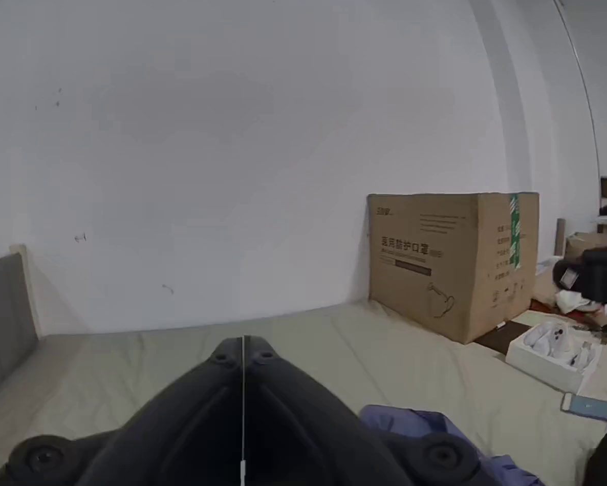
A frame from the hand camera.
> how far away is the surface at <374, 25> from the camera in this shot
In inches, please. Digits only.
50.2
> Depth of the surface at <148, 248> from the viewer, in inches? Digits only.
39.0
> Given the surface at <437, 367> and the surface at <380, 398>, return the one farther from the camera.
surface at <437, 367>
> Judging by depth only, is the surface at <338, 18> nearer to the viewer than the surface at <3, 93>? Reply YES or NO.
NO
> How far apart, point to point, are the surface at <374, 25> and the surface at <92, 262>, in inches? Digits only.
70.7
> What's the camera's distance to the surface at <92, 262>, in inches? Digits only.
35.5
